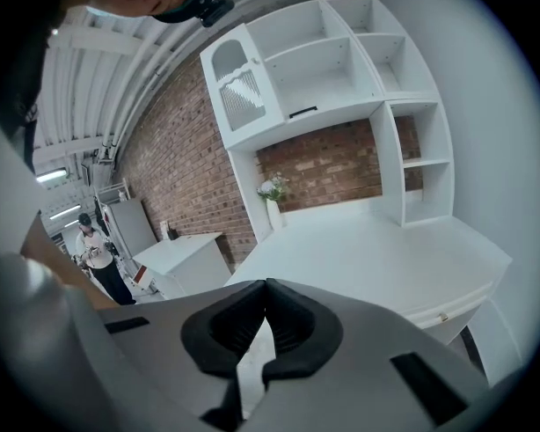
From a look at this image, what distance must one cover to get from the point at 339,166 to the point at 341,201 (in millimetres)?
213

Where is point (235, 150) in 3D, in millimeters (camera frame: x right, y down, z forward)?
(-173, -325, 607)

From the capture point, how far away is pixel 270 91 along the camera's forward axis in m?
0.39

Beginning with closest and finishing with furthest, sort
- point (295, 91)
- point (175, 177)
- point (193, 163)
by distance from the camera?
point (295, 91), point (193, 163), point (175, 177)

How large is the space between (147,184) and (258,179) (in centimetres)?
178.8

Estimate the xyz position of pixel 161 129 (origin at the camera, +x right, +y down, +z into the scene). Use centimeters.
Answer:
(-117.9, -92.7, 102.0)

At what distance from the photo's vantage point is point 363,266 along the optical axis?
1.154 ft

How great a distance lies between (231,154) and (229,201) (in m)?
0.53

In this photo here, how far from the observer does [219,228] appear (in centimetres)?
119.0

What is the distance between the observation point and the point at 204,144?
92.9 cm

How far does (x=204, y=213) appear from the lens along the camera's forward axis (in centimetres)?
119.1

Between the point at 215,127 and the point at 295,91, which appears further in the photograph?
the point at 215,127

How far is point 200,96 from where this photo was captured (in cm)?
77.2

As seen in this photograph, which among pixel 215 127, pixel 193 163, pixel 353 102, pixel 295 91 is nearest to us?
pixel 353 102

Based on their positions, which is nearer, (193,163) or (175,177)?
(193,163)

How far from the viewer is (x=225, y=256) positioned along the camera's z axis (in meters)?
1.30

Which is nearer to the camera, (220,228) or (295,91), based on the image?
(295,91)

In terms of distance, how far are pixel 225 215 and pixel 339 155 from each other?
3.158 feet

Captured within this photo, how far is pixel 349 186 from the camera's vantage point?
71.0 cm

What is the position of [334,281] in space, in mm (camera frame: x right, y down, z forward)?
(189, 191, 346)

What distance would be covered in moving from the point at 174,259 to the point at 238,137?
937mm

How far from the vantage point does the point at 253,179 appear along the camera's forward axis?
738 millimetres

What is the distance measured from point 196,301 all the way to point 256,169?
2.631 feet
